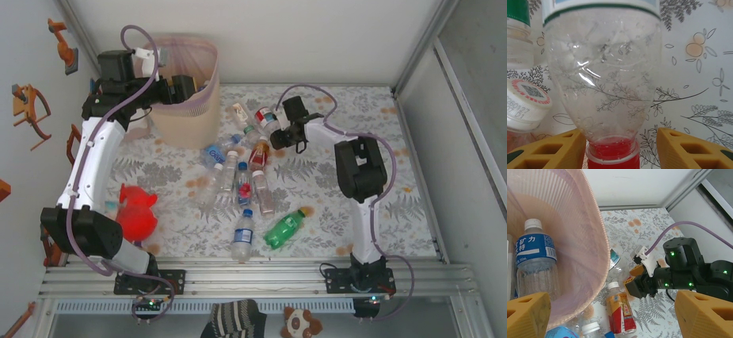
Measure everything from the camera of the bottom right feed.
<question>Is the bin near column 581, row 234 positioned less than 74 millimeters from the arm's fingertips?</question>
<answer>No</answer>
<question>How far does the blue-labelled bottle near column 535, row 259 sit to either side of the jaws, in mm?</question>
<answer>Left: 119 millimeters</answer>
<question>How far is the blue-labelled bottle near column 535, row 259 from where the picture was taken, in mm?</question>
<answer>About 258 millimeters</answer>
